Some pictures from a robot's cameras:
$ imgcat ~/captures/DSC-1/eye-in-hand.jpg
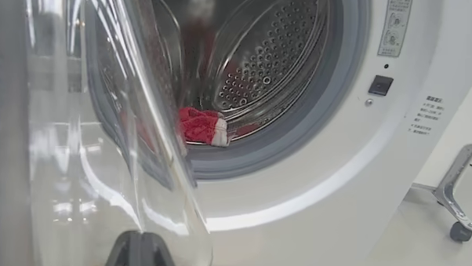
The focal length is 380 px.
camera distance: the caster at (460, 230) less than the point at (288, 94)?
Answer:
nope
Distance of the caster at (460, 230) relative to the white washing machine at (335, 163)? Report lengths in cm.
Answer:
86.1 centimeters
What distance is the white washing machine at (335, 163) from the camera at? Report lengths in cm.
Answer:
55.1 centimeters
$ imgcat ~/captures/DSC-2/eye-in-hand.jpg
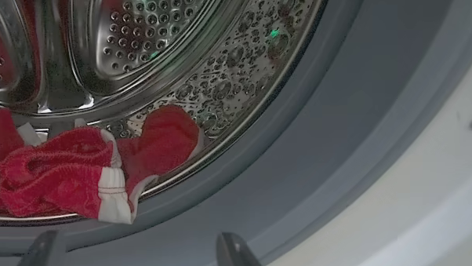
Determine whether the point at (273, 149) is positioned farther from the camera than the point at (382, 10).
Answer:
yep
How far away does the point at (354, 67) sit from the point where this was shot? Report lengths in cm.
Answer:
17.2 centimeters
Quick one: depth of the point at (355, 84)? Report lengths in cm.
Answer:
17.3 centimeters
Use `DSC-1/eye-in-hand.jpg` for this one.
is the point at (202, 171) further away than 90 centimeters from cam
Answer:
nope
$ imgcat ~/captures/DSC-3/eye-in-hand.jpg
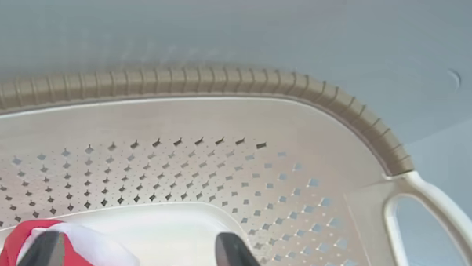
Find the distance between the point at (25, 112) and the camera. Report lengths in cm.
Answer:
14.3 centimeters
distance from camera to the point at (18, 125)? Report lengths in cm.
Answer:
14.7 centimeters
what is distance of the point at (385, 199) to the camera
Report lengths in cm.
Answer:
18.4 centimeters
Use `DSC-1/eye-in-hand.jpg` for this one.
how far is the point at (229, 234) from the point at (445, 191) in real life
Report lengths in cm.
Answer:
93.5 centimeters
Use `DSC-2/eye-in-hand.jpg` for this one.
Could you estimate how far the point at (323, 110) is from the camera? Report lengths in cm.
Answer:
18.2 centimeters
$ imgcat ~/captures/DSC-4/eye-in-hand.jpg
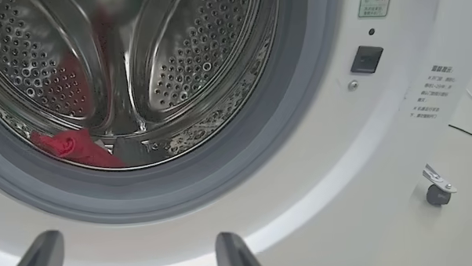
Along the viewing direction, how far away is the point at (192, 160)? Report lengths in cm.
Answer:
37.6 centimeters
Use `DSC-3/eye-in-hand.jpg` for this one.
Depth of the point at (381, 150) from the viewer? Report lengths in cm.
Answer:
18.4 centimeters
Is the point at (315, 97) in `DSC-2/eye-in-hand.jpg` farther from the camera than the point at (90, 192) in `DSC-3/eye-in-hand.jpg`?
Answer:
nope
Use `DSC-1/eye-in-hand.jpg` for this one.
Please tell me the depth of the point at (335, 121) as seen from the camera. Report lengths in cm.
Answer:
53.0 centimeters
